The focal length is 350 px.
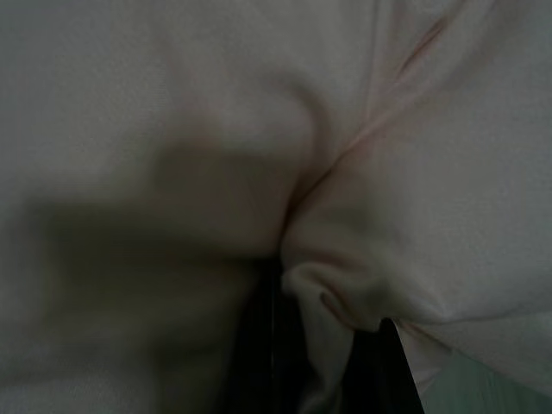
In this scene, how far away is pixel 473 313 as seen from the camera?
0.202 ft

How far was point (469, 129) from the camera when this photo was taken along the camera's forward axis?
0.066m

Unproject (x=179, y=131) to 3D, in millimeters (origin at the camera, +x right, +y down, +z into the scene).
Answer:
(-19, -14, 67)

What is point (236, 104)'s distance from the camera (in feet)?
0.222

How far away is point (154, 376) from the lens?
78 millimetres

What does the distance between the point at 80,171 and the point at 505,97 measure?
0.268 feet

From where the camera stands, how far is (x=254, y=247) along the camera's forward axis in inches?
3.03

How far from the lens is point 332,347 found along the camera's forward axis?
0.061 meters

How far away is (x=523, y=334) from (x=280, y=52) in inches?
3.36

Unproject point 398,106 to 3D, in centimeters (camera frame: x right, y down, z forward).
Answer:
(2.6, -2.0, 7.3)

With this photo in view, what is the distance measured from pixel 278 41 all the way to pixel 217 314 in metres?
0.058

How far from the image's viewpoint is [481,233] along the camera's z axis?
0.061 meters

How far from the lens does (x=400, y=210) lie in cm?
6.4

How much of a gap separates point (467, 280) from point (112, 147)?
6.8cm

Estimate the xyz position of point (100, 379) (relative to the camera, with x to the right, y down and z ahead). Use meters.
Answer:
(-0.039, 0.039, 0.077)

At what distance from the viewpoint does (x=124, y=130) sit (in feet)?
0.215

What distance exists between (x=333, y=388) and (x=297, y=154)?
4.4 centimetres
